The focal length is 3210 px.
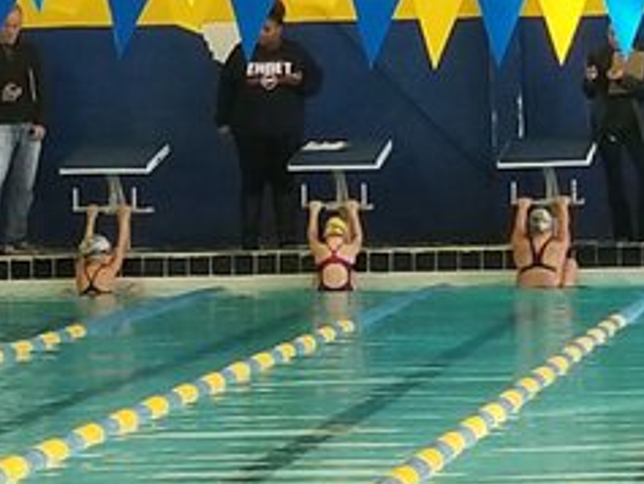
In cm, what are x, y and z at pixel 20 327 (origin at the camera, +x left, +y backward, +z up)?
(134, -1439, -38)

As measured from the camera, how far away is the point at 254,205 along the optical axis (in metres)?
17.4

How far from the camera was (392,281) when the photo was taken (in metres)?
16.9

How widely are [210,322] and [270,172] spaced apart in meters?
2.93

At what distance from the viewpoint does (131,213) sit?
60.3 feet

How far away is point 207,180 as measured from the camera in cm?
1848

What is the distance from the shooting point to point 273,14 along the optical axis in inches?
677

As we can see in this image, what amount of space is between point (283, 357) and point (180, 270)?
15.6 ft

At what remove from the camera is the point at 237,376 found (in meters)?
11.7

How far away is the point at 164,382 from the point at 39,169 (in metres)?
7.04

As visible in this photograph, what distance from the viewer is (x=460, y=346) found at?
1283 cm

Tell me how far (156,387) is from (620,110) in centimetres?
621

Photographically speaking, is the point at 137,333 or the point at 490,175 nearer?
the point at 137,333

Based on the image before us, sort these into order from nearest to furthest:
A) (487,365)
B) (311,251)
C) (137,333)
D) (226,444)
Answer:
1. (226,444)
2. (487,365)
3. (137,333)
4. (311,251)

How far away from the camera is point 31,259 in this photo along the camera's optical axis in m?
17.3

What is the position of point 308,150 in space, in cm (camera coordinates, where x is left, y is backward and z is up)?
(7, -1754, 50)

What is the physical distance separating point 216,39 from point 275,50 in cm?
94

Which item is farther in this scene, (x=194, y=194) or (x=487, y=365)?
(x=194, y=194)

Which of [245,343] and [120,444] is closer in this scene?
[120,444]

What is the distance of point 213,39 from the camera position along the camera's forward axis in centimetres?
1811

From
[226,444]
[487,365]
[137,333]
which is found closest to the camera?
[226,444]

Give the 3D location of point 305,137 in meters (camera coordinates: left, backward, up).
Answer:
(0.09, -18.25, 0.59)

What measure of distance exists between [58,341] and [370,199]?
498 centimetres
